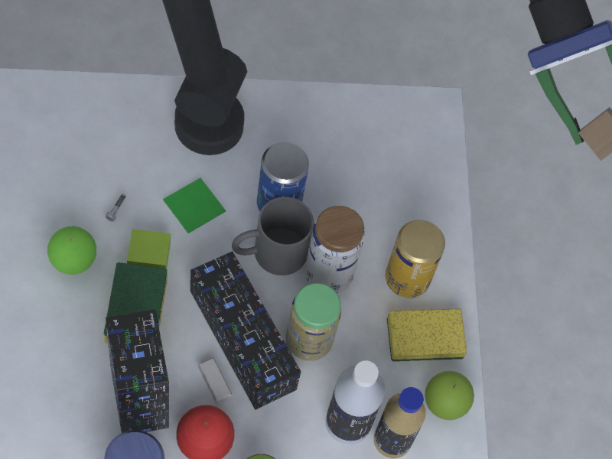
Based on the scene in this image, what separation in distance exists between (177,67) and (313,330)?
118.7cm

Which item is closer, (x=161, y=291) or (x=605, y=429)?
(x=161, y=291)

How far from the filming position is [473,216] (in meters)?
2.73

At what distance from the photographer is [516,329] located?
8.611ft

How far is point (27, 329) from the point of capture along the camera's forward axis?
1854 millimetres

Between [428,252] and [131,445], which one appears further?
[428,252]

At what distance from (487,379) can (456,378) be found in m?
0.78

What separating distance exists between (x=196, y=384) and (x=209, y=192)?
29.6 centimetres

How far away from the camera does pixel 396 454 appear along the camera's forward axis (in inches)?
70.84

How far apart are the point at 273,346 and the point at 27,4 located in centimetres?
135.8

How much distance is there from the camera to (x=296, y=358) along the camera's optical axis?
1.87 m

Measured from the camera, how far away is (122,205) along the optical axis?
1.95 metres

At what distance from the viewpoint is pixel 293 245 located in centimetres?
184.5

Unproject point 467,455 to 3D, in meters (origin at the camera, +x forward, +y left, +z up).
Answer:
(1.828, -0.218, -0.305)

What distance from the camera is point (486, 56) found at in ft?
9.56

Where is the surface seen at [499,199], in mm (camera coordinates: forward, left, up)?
(2754, -394, 61)
